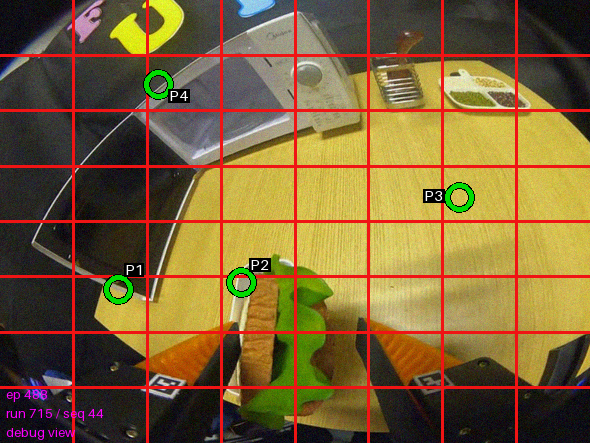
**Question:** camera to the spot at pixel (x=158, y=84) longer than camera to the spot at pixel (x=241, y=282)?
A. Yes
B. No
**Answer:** A. Yes

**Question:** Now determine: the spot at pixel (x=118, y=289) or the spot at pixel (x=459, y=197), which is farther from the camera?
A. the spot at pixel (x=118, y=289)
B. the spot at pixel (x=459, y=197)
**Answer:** A. the spot at pixel (x=118, y=289)

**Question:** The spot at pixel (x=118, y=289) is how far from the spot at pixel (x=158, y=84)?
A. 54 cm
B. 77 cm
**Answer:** B. 77 cm

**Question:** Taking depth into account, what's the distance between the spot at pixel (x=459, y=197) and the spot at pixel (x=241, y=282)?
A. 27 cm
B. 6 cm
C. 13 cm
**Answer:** A. 27 cm

